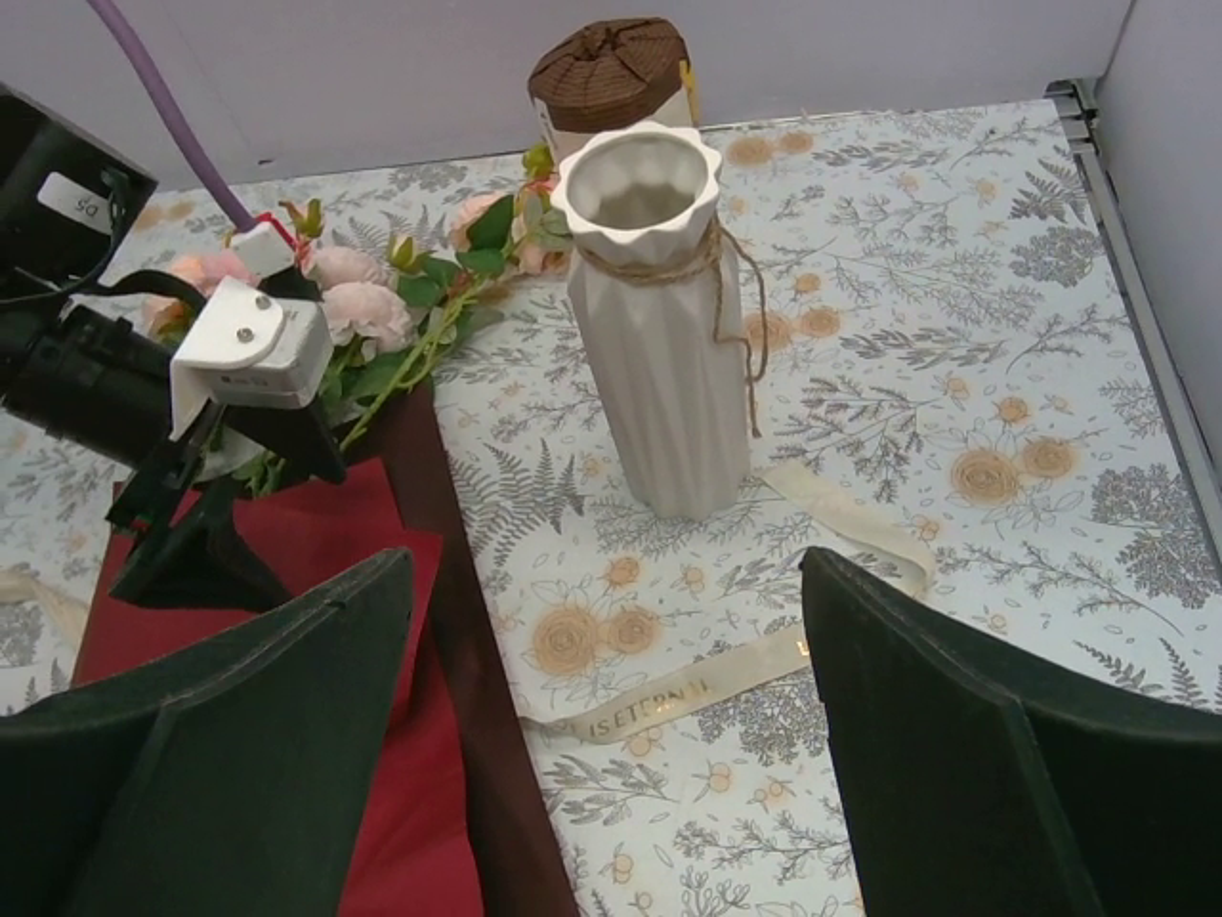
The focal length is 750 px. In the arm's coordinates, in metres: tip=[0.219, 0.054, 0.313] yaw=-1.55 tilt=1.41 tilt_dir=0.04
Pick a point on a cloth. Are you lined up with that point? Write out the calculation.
Cloth: pixel (413, 864)
Where the gripper would land if lowered straight down: (711, 784)
Error right in the picture ≈ -0.152 m
Error up in the picture ≈ -0.039 m
Picture right, in the arm's axes = (cos(yaw), sin(yaw)) = (cos(-1.55), sin(-1.55)) = (0.021, -1.000)
Picture up, in the arm's axes = (-sin(yaw), cos(yaw)) = (1.000, 0.021)
Move = error right * picture right + error up * picture up = -0.152 * (0.021, -1.000) + (-0.039) * (1.000, 0.021) = (-0.042, 0.151) m
New position = tip + move = (0.219, 0.054) + (-0.042, 0.151) = (0.177, 0.205) m
Distance to move = sqrt((-0.042)^2 + 0.151^2) = 0.157 m
Lined up (within 0.02 m)? 0.157 >= 0.02, so no
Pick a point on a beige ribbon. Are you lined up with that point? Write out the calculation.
Beige ribbon: pixel (707, 682)
Where the gripper would land if lowered straight down: (711, 784)
Error right in the picture ≈ 0.002 m
Error up in the picture ≈ 0.054 m
Picture right, in the arm's axes = (cos(yaw), sin(yaw)) = (cos(-1.55), sin(-1.55)) = (0.021, -1.000)
Picture up, in the arm's axes = (-sin(yaw), cos(yaw)) = (1.000, 0.021)
Move = error right * picture right + error up * picture up = 0.002 * (0.021, -1.000) + 0.054 * (1.000, 0.021) = (0.054, -0.001) m
New position = tip + move = (0.219, 0.054) + (0.054, -0.001) = (0.273, 0.053) m
Distance to move = sqrt(0.054^2 + (-0.001)^2) = 0.054 m
Lined up (within 0.02 m)? 0.054 >= 0.02, so no
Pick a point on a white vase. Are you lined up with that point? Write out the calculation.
White vase: pixel (634, 195)
Where the gripper would land if lowered straight down: (711, 784)
Error right in the picture ≈ -0.004 m
Error up in the picture ≈ 0.216 m
Picture right, in the arm's axes = (cos(yaw), sin(yaw)) = (cos(-1.55), sin(-1.55)) = (0.021, -1.000)
Picture up, in the arm's axes = (-sin(yaw), cos(yaw)) = (1.000, 0.021)
Move = error right * picture right + error up * picture up = -0.004 * (0.021, -1.000) + 0.216 * (1.000, 0.021) = (0.216, 0.009) m
New position = tip + move = (0.219, 0.054) + (0.216, 0.009) = (0.435, 0.063) m
Distance to move = sqrt(0.216^2 + 0.009^2) = 0.216 m
Lined up (within 0.02 m)? 0.216 >= 0.02, so no
